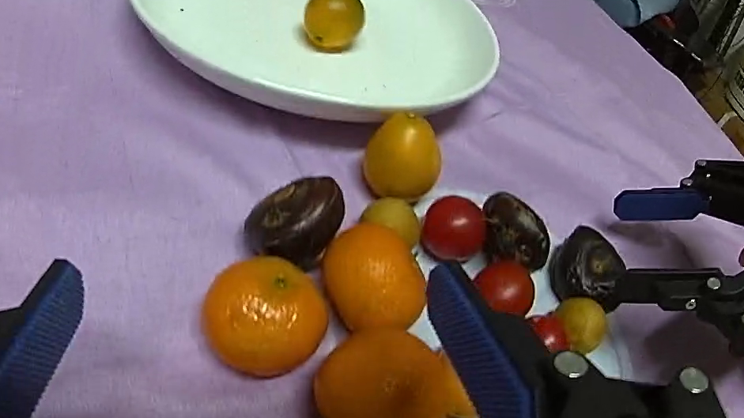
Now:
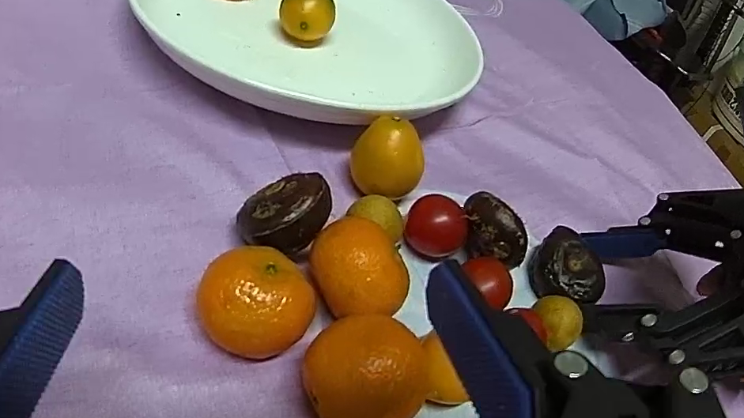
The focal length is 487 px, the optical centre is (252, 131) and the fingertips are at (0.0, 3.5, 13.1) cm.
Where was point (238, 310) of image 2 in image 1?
[245, 327]
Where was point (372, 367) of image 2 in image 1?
[388, 384]
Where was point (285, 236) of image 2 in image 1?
[296, 245]
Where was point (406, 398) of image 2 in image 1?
[425, 416]
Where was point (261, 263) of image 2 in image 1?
[270, 276]
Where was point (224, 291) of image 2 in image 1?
[230, 307]
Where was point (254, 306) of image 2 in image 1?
[263, 323]
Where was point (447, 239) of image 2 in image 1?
[466, 243]
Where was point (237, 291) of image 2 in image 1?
[244, 307]
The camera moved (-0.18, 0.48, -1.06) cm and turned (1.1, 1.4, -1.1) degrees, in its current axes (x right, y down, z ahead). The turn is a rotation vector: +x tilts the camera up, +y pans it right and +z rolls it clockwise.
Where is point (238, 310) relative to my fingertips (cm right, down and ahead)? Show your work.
Same point in image 1: (245, 327)
Lens distortion: small
Without the rotation = (245, 327) rotated by (-1.1, -1.4, 1.1) degrees = (229, 338)
Disparity in y = 338 - 310 = 28 px
Pixels from centre = 338 - 131 = 207 px
Depth = (focal length * move down - pixels from centre * move ahead) / disparity = (487 * 0.48 - 207 * (-1.06)) / 28 = (233.76 - (-219.42)) / 28 = 453.18 / 28 = 16.2 cm
Right of the camera: about -0.5 cm
Down from the camera: about 6.3 cm
From the fingertips = (right, down, depth) - fingertips = (-0.5, 6.3, 16.2) - (0.0, 3.5, 13.1) = (-0.5, 2.8, 3.1) cm
Between the fingers? no
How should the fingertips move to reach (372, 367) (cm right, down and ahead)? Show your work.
Same point in image 1: (388, 384)
Lens distortion: too large to triangulate
Depth by eye: about 13.5 cm
Right of the camera: about 3.7 cm
Down from the camera: about 7.3 cm
From the fingertips = (right, down, depth) - fingertips = (3.7, 7.3, 13.5) - (0.0, 3.5, 13.1) = (3.7, 3.8, 0.4) cm
Between the fingers? no
